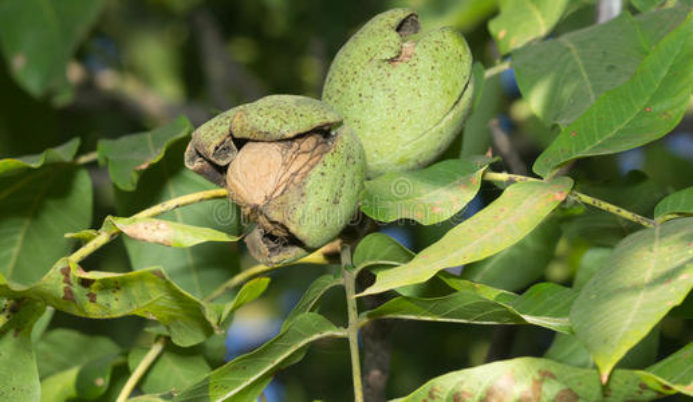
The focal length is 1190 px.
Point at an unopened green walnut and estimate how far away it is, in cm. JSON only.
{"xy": [401, 90], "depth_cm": 34.5}
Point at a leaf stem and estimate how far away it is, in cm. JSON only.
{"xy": [577, 197], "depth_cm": 32.3}
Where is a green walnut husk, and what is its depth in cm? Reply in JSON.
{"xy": [283, 172], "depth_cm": 32.3}
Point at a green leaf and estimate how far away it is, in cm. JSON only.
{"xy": [481, 233], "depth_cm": 30.0}
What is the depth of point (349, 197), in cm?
33.1
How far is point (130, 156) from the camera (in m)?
0.38
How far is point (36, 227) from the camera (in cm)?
39.6
